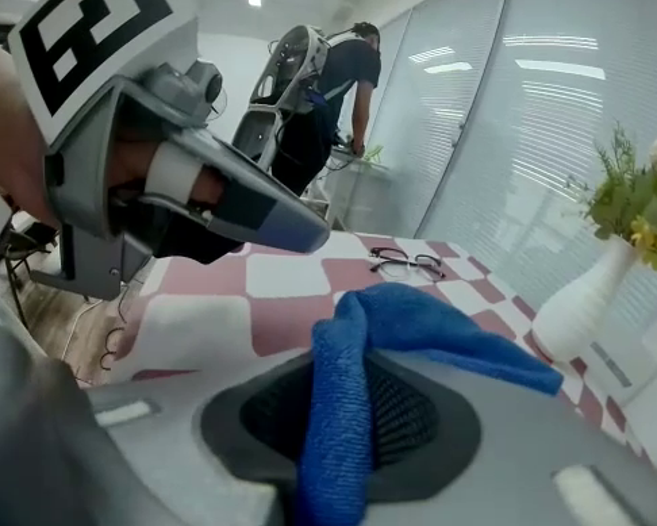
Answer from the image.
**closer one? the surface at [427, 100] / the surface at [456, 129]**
The surface at [456, 129] is in front.

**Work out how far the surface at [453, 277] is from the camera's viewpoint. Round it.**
The camera is 32 centimeters from the surface at [453, 277].

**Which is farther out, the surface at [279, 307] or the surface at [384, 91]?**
The surface at [384, 91] is deeper.

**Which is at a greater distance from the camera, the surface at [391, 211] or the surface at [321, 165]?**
The surface at [391, 211] is further away.

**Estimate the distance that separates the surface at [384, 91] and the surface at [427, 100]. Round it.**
Just about 66 centimeters.

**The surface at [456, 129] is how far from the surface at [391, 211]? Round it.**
Around 68 centimeters.

